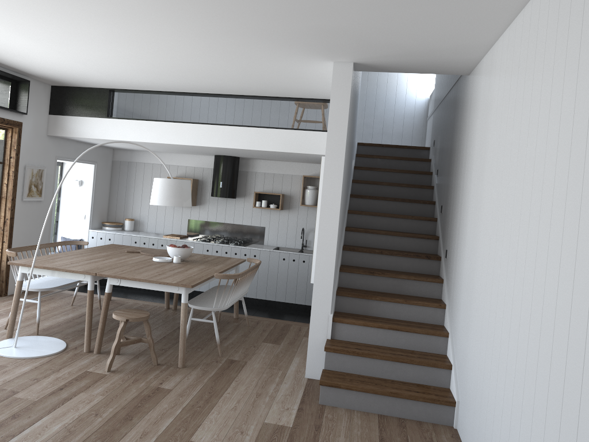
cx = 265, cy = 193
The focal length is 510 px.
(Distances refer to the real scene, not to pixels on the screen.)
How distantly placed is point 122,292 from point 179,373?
390 centimetres

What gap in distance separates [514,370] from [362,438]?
4.45 ft

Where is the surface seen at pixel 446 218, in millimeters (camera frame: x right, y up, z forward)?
(1850, -252, 5195)

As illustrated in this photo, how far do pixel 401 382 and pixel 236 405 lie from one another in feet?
4.44

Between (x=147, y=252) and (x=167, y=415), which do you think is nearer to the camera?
(x=167, y=415)

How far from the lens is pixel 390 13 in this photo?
129 inches

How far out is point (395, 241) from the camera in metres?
5.51

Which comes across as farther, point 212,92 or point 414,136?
point 414,136

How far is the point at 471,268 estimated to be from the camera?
3.79 meters

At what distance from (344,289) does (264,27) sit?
2.57 m

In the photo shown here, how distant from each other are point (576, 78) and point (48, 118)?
661cm

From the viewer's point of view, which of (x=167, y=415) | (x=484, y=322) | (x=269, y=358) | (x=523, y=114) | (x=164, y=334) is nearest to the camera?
(x=523, y=114)

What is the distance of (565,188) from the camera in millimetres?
2121

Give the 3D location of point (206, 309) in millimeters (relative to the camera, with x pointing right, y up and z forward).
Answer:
(-565, -1126, 4951)

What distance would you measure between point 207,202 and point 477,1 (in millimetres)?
6176

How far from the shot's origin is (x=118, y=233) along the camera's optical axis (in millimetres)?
8300

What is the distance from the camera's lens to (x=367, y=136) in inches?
318

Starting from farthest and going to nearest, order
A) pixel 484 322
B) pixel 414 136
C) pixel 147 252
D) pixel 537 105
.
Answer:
pixel 414 136
pixel 147 252
pixel 484 322
pixel 537 105

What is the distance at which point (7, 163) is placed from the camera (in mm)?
6501

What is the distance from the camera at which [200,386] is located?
13.6ft

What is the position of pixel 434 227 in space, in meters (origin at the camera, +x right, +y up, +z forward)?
(1.90, -0.38, 5.70)

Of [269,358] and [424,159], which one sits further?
[424,159]

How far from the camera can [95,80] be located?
6.45 m
